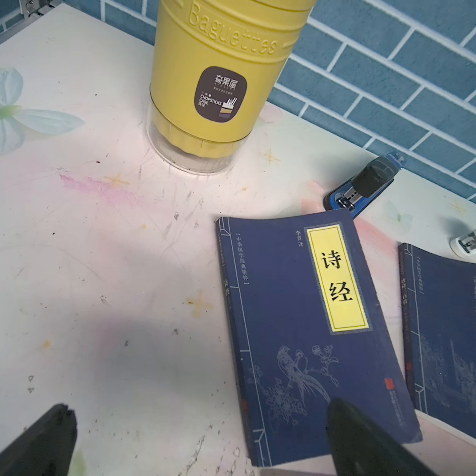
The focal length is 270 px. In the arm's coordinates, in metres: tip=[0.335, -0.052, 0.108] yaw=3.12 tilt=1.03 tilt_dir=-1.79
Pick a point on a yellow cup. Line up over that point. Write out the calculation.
Yellow cup: at (223, 42)
Where the gripper would land: (155, 413)
Offset right in the image ≈ 0.009 m
Offset up in the image ≈ 0.203 m
Image right, in the arm's axes = (cos(yaw), sin(yaw)) = (cos(3.12), sin(3.12)) = (-1.000, 0.022)
Image up, in the arm's axes = (-sin(yaw), cos(yaw)) = (-0.022, -1.000)
Move = offset right × image right + offset up × image up = 0.009 × (-1.000, 0.022) + 0.203 × (-0.022, -1.000) = (-0.013, -0.203) m
Goal = tip + move = (0.335, -0.052) + (-0.013, -0.203) = (0.322, -0.255) m
Length of the move = √((-0.013)² + (-0.203)²) = 0.203 m
Already lined up (within 0.02 m)? 0.203 ≥ 0.02, so no
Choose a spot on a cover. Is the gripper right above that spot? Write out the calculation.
Cover: at (313, 351)
Where the gripper would land: (155, 413)
Offset right in the image ≈ 0.121 m
Offset up in the image ≈ 0.041 m
Image right, in the arm's axes = (cos(yaw), sin(yaw)) = (cos(3.12), sin(3.12)) = (-1.000, 0.022)
Image up, in the arm's axes = (-sin(yaw), cos(yaw)) = (-0.022, -1.000)
Move = offset right × image right + offset up × image up = 0.121 × (-1.000, 0.022) + 0.041 × (-0.022, -1.000) = (-0.122, -0.038) m
Goal = tip + move = (0.335, -0.052) + (-0.122, -0.038) = (0.213, -0.090) m
Length of the move = √((-0.122)² + (-0.038)²) = 0.128 m
Lined up (within 0.02 m)? 0.128 ≥ 0.02, so no
